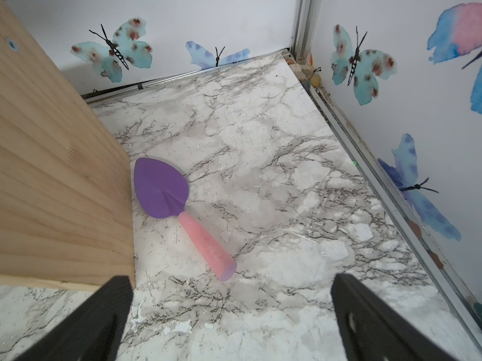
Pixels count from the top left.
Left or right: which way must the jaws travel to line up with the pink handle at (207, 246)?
left
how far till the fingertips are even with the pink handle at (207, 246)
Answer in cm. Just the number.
12.9
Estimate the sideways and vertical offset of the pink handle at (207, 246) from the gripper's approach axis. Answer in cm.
2.3 to the left; 10.9 down
